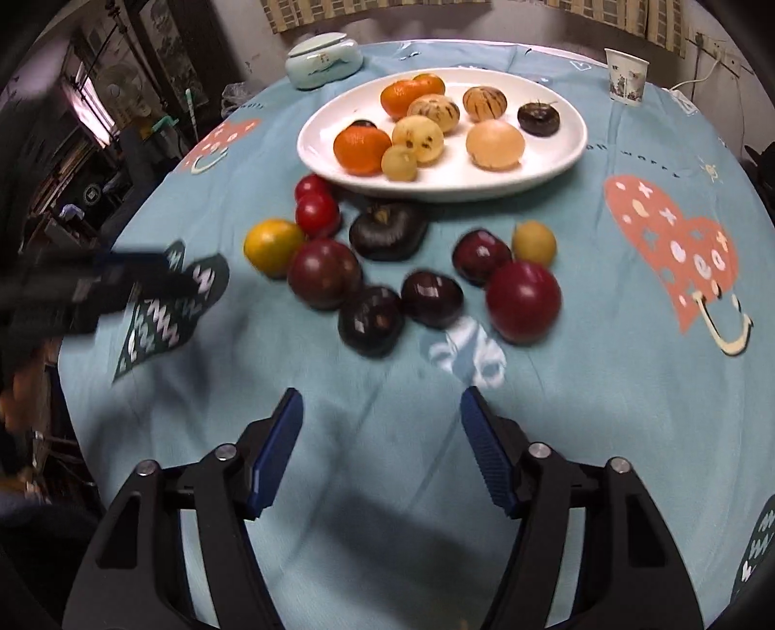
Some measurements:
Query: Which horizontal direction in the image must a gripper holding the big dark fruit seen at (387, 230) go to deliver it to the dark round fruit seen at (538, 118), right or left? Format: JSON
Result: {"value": "right"}
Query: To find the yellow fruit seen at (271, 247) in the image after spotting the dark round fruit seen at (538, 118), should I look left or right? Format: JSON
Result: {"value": "left"}
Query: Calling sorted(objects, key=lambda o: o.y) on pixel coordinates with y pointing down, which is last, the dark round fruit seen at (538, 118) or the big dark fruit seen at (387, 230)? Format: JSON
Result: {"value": "the big dark fruit"}
